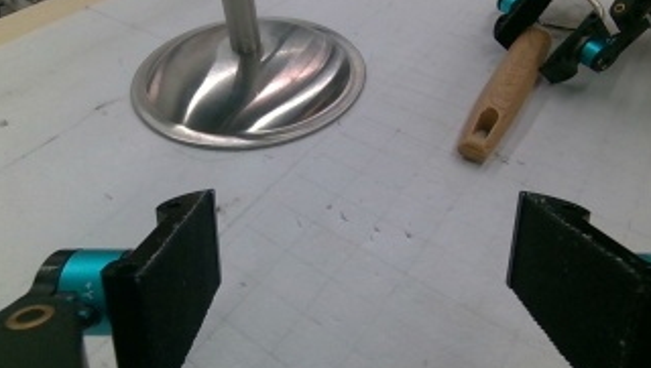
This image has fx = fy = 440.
<question>How far away from the viewer does the spot at 483,242 sit?</question>
<answer>19.7 cm</answer>
<question>Checking: how far is the spot at 11,78 from my camera right now?</question>
<answer>29.5 cm</answer>
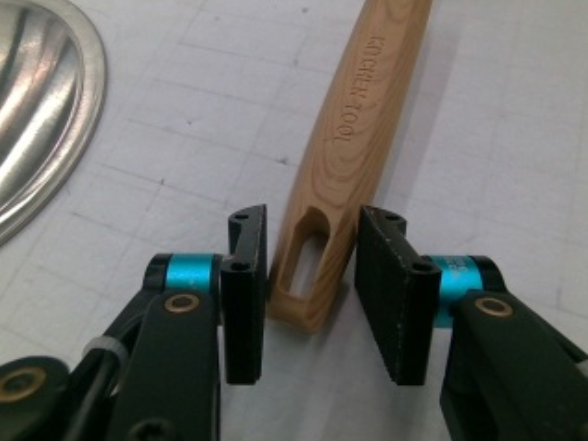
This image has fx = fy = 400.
<question>How far away from the viewer does the spot at 39,284 sit?</question>
<answer>12.1 cm</answer>
<question>Checking: how far is the spot at 297,388 from my camera right now?</question>
<answer>10.4 cm</answer>
